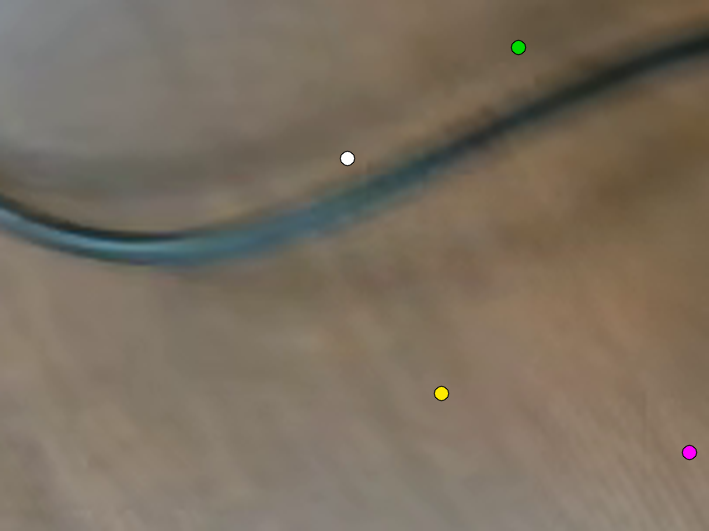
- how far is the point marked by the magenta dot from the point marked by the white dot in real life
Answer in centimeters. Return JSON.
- {"answer_cm": 8}
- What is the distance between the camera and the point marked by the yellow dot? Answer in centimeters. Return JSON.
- {"answer_cm": 21}
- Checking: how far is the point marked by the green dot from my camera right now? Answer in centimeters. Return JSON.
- {"answer_cm": 20}
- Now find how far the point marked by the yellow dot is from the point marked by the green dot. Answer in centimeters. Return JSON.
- {"answer_cm": 6}
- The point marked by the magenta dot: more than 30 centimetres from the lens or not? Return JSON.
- {"answer": false}
